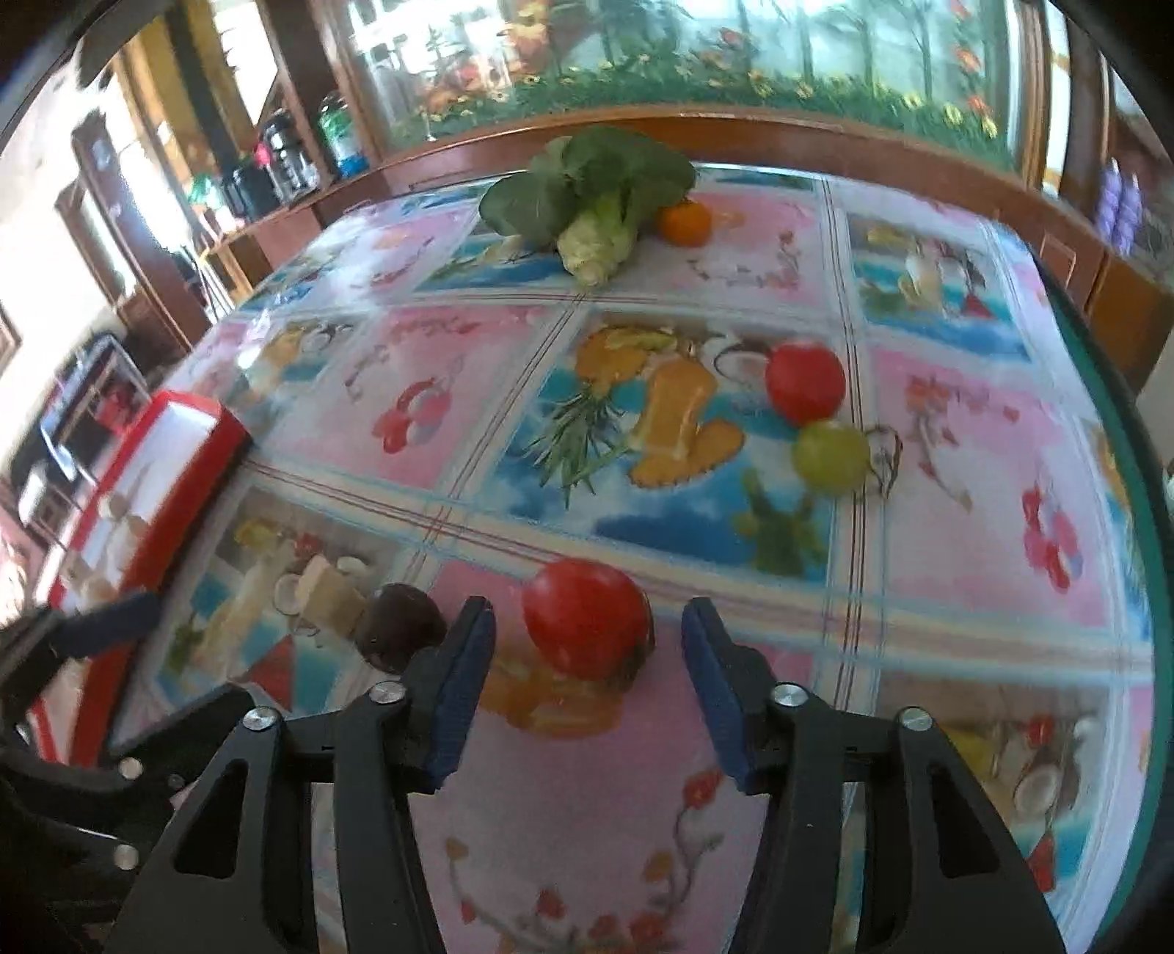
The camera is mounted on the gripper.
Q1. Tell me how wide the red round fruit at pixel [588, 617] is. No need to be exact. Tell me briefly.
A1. Just about 3 centimeters.

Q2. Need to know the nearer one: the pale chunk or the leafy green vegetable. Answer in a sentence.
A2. The pale chunk is closer to the camera.

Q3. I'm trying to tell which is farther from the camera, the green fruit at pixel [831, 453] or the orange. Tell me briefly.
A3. The orange, by depth.

